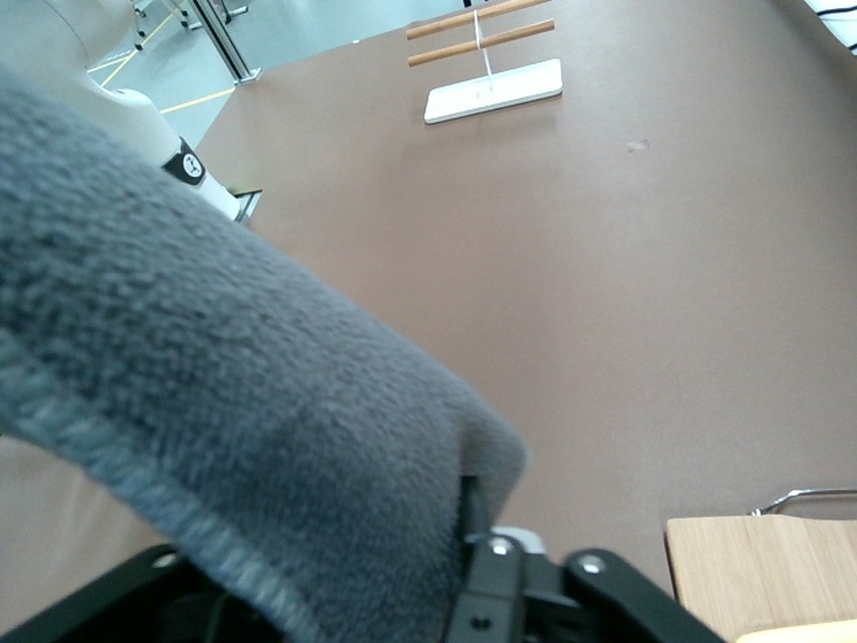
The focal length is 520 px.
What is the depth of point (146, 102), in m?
0.731
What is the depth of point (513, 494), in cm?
46.0
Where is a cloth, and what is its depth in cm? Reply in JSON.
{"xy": [228, 403], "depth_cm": 9.5}
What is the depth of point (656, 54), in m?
0.846
